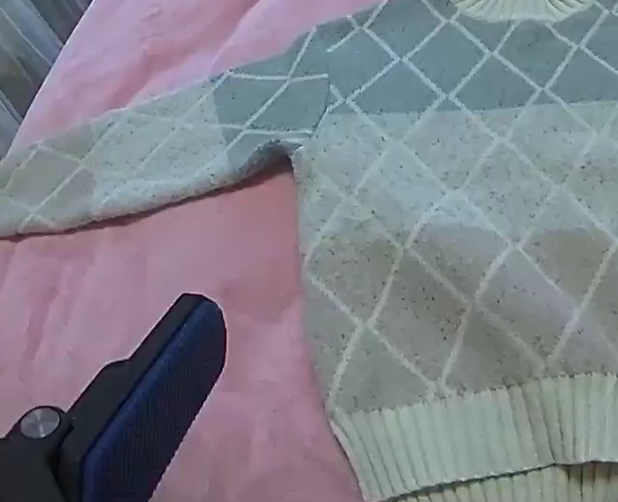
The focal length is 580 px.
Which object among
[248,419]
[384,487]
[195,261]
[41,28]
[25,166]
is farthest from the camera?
[41,28]

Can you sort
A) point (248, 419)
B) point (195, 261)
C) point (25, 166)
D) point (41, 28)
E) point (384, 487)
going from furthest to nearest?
point (41, 28), point (25, 166), point (195, 261), point (248, 419), point (384, 487)

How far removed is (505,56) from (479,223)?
0.188 meters

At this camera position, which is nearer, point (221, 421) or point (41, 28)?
point (221, 421)

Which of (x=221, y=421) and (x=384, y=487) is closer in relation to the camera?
(x=384, y=487)

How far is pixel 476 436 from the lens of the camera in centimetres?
36.8

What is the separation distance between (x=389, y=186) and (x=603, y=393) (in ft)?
0.764

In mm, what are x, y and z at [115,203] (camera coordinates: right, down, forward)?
(-186, -38, 535)

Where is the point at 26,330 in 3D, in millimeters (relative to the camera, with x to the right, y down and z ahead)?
(-271, 85, 504)

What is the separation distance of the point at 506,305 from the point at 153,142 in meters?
0.365

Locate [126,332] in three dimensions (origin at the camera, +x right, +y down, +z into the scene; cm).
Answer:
(-15.9, 7.4, 48.4)

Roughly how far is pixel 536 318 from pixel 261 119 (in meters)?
0.305

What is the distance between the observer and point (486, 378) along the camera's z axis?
15.09 inches

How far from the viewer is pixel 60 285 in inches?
20.40

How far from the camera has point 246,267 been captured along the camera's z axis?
0.483 m

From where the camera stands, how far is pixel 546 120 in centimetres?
46.4

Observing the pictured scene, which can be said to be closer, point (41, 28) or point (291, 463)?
point (291, 463)

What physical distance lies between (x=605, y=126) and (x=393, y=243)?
0.213 m

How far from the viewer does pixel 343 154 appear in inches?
19.37

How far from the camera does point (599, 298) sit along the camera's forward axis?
38.6 cm

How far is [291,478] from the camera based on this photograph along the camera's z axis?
0.400 metres

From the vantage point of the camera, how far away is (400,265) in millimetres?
435

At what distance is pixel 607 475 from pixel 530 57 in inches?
15.06
